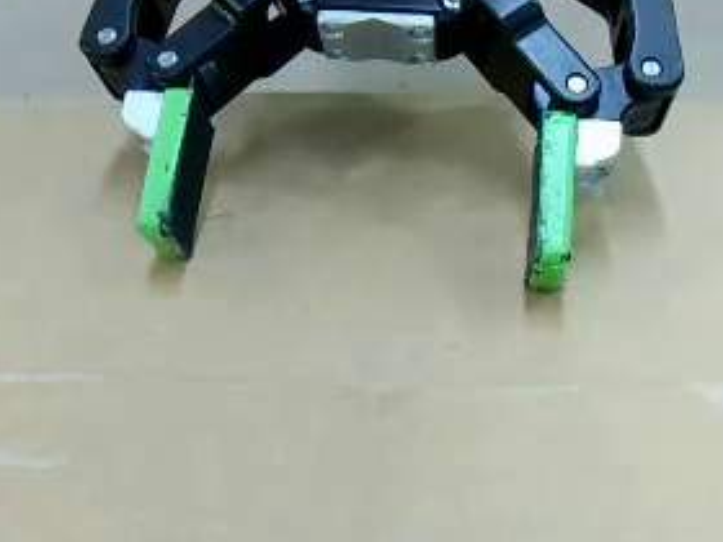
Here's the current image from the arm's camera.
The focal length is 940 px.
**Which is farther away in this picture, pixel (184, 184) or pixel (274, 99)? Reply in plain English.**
Pixel (274, 99) lies farther out.

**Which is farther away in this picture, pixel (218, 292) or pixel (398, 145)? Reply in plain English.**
Pixel (398, 145) lies farther out.

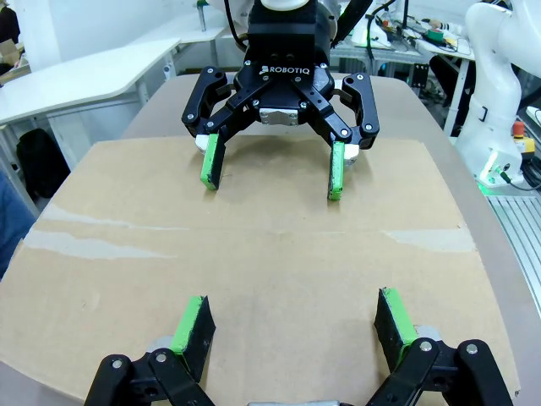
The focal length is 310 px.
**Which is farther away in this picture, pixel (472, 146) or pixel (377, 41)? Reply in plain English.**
Pixel (377, 41) lies farther out.

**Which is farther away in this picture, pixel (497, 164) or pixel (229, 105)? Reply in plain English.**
Pixel (497, 164) lies farther out.

